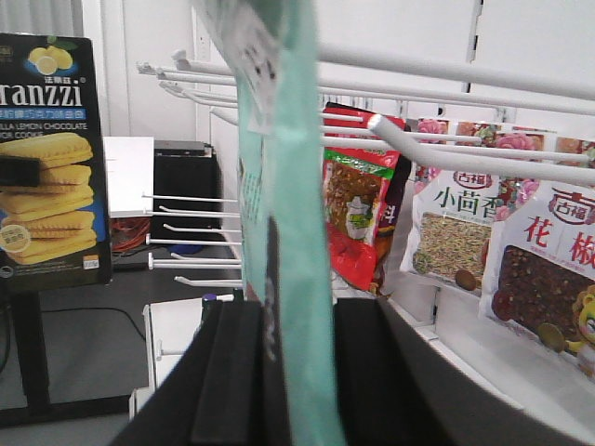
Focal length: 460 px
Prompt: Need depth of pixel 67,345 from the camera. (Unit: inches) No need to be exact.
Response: 83 inches

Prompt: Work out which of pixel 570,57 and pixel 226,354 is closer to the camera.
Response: pixel 226,354

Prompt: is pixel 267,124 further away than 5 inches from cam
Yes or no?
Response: no

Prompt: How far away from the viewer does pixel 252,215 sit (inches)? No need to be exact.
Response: 5 inches

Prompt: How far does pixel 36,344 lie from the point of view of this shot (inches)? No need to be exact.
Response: 56 inches

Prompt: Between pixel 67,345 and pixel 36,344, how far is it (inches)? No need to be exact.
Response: 29 inches

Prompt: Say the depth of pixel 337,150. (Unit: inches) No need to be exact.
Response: 25 inches

